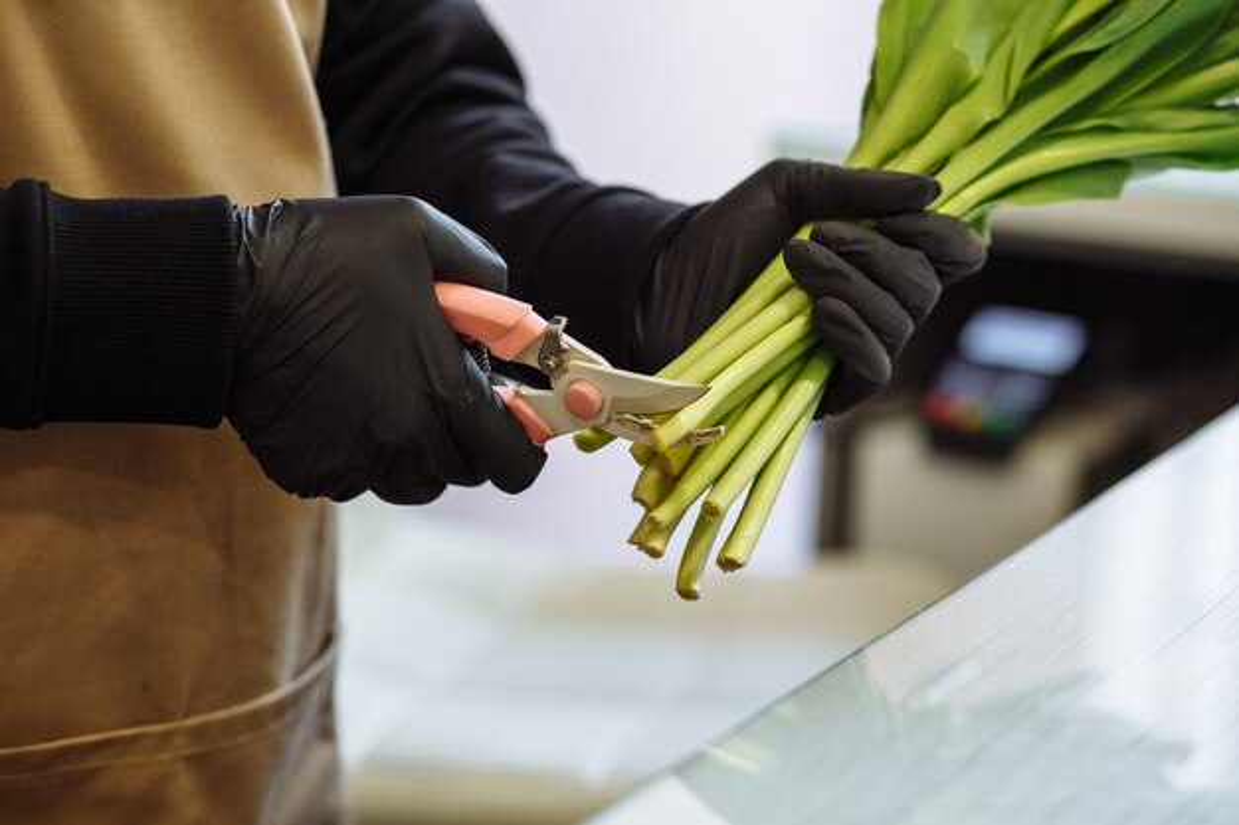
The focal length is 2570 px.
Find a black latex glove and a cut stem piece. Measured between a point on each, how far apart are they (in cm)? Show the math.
Black latex glove: at (820, 264), depth ≈ 103.1 cm
Cut stem piece: at (762, 497), depth ≈ 102.2 cm
Offset in the image plane ≈ 9.6 cm
Depth offset = 103.1 - 102.2 = 0.9 cm
Straight-line distance = √(offset in the image plane² + depth offset²) = √(9.6² + 0.9²) = 9.6 cm
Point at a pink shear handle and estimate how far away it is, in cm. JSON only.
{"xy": [489, 317], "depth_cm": 96.5}
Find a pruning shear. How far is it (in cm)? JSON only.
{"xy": [565, 370], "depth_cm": 96.5}
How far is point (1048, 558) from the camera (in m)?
1.001
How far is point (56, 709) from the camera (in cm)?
105.1
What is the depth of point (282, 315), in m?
0.958
